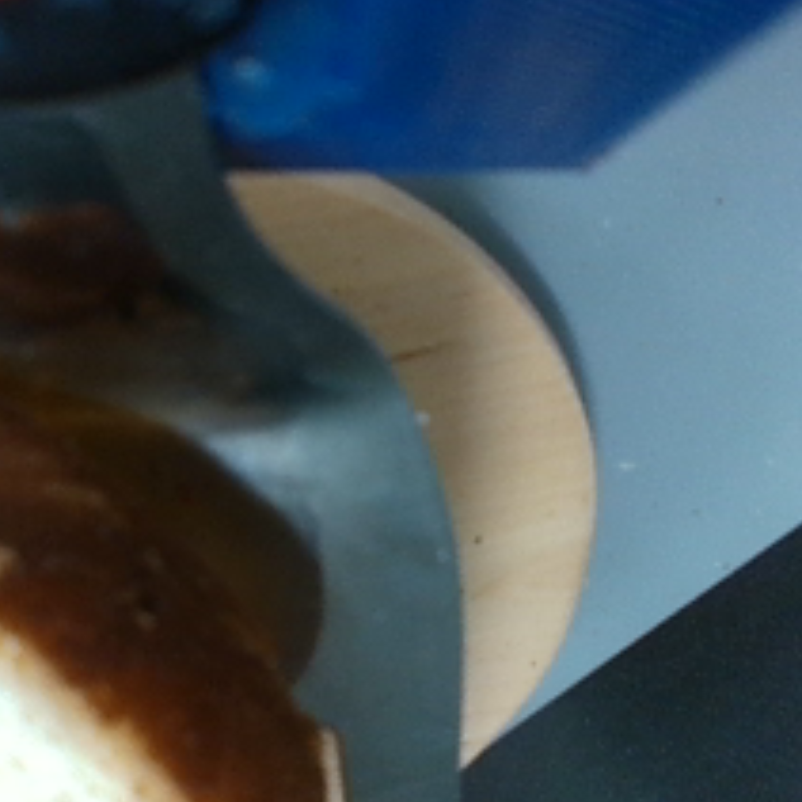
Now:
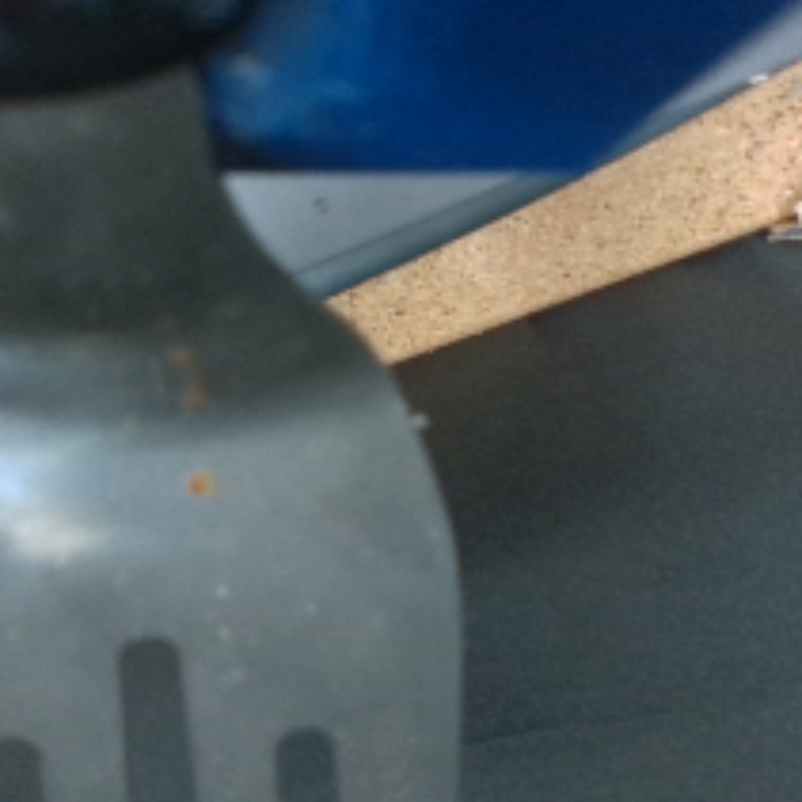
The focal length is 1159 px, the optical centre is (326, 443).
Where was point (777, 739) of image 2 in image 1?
out of view
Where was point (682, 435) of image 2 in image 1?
out of view
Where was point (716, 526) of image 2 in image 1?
out of view
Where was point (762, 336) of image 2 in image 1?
out of view
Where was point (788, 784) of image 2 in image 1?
out of view
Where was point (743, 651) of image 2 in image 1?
out of view
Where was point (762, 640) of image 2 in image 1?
out of view
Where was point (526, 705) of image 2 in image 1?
out of view
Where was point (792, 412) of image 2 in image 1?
out of view
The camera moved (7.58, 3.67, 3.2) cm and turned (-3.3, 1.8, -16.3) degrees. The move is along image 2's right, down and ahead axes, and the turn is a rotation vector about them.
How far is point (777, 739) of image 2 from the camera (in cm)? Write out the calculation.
In image 1: out of view, so can't triangulate
Depth ~ 24.6 cm
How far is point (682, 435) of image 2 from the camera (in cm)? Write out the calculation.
In image 1: out of view, so can't triangulate
Depth ~ 33.7 cm
